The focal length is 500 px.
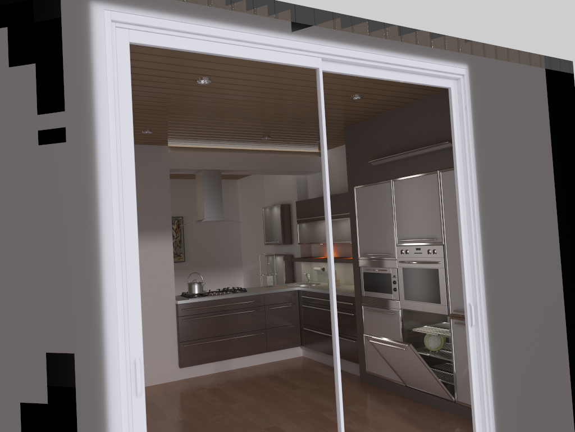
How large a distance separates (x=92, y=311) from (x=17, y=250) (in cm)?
38

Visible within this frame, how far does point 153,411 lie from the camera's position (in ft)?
15.3

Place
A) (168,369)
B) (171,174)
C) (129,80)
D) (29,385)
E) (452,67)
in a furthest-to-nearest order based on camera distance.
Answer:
(171,174), (168,369), (452,67), (129,80), (29,385)

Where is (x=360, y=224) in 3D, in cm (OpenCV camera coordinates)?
(76, 9, 521)

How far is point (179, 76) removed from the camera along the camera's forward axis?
11.3 ft

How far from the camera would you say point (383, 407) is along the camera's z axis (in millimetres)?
4424

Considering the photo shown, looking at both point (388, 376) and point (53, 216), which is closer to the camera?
point (53, 216)

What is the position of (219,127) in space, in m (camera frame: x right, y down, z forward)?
(-0.69, -0.89, 5.06)

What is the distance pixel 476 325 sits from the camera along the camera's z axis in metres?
3.25

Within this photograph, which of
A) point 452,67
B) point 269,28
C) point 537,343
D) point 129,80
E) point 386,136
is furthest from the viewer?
point 386,136

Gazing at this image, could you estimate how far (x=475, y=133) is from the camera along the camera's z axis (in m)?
3.31

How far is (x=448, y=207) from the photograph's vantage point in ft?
13.6

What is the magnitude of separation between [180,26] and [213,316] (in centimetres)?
406

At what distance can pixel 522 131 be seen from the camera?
140 inches

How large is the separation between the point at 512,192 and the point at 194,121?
285 centimetres

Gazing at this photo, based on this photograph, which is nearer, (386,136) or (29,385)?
(29,385)

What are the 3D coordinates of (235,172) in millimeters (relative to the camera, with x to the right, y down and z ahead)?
(-671, -563, 6437)

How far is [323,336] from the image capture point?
19.5 ft

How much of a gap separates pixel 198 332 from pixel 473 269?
351cm

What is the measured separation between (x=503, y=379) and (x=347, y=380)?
89.5 inches

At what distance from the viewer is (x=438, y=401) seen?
431 cm

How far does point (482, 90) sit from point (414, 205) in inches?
53.8

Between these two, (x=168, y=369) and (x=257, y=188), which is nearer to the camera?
(x=168, y=369)
